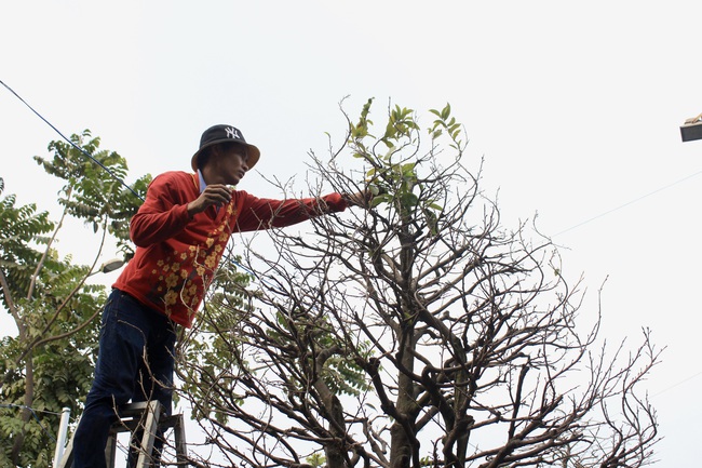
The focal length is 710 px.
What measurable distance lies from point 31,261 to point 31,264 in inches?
1.9

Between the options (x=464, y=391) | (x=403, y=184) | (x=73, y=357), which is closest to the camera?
(x=464, y=391)

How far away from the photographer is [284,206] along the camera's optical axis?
16.2ft

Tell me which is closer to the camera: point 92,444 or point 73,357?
point 92,444

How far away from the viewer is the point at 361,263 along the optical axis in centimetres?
433

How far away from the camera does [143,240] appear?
13.4ft

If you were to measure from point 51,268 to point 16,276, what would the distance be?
522mm

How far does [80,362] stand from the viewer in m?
8.95

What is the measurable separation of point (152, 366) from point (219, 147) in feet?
4.92

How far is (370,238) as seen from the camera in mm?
4414

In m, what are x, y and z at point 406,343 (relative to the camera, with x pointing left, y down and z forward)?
(-0.34, 0.66, 4.32)

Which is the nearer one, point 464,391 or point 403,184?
point 464,391

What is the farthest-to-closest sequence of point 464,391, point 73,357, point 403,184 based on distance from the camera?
point 73,357 > point 403,184 > point 464,391

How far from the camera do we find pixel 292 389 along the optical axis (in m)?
3.97

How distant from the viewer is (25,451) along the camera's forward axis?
8.67 meters

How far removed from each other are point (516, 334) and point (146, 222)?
227cm

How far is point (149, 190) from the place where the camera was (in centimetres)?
444

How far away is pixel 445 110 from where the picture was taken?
15.5 ft

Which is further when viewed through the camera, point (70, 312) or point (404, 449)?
point (70, 312)

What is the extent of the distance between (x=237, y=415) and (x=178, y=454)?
41cm

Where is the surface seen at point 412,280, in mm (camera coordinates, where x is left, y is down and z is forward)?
(-394, 300, 4594)

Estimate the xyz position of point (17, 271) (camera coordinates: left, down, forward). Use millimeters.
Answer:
(4629, 525, 9891)

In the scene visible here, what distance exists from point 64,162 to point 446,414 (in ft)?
24.3
